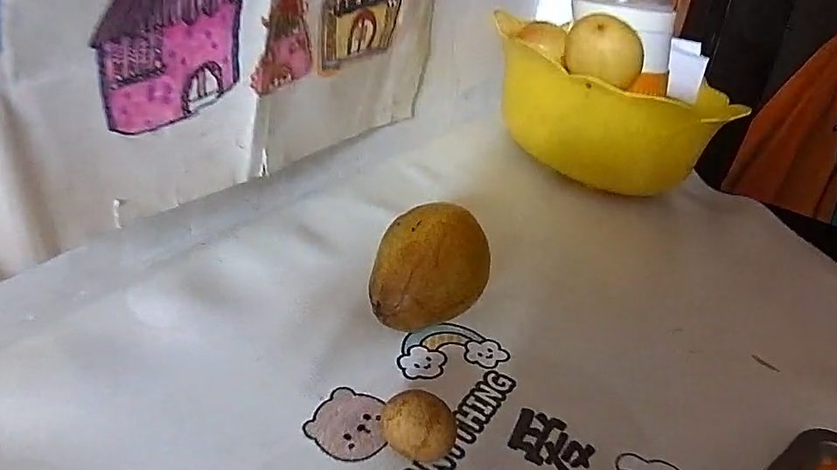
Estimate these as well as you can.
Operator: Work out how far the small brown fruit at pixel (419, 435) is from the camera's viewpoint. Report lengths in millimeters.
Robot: I'd estimate 236 millimeters.
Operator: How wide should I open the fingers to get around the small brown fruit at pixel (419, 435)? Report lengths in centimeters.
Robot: 3.0 centimeters
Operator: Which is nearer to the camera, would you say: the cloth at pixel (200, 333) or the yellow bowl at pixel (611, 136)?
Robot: Closer: the cloth
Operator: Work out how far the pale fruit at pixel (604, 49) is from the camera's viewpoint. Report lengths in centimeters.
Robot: That's 37.9 centimeters.
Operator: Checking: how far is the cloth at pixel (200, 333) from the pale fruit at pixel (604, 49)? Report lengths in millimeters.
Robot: Estimated: 312 millimeters.
